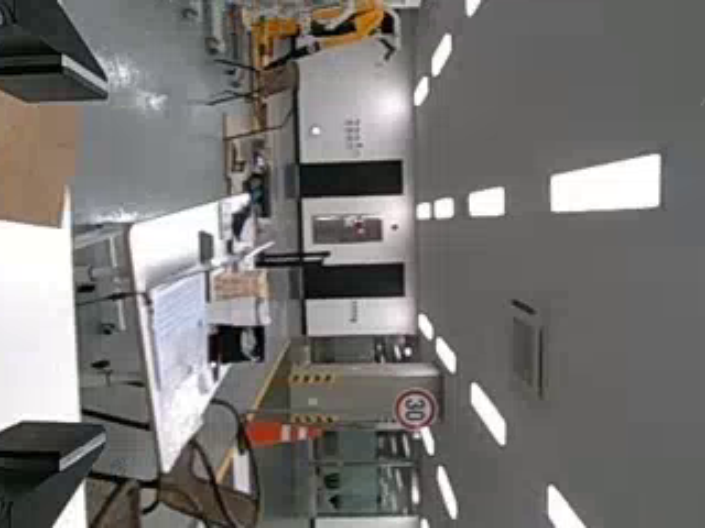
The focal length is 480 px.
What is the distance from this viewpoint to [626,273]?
2.744 metres

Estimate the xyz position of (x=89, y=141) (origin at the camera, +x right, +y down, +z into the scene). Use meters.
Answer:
(-1.250, -0.582, 2.195)

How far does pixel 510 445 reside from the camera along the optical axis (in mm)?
4774

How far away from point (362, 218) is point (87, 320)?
7.621 m

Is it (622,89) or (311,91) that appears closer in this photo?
(622,89)

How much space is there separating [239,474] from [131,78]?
375.6 cm

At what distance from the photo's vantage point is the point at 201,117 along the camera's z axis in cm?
380.0

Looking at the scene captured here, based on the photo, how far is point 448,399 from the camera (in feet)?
25.219

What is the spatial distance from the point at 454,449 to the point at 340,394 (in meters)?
2.033

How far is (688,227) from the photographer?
224.6cm

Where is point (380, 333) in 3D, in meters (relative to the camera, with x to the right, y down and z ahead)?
(0.553, 1.418, 9.793)

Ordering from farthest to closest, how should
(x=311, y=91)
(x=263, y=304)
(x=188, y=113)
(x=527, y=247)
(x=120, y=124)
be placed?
(x=311, y=91) → (x=527, y=247) → (x=188, y=113) → (x=120, y=124) → (x=263, y=304)

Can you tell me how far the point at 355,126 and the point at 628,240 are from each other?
7188mm

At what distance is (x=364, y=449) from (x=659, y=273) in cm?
914.8

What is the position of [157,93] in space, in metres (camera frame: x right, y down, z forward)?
(-1.248, -1.095, 2.981)

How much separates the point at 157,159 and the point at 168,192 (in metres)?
0.247

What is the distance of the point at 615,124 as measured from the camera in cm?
282.6

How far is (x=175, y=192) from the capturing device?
323.7 cm

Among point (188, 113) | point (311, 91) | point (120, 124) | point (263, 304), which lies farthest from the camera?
point (311, 91)

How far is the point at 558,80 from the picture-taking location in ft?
11.662

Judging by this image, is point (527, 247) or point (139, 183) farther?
point (527, 247)

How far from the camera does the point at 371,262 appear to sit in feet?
31.369

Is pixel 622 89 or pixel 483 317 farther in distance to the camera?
pixel 483 317
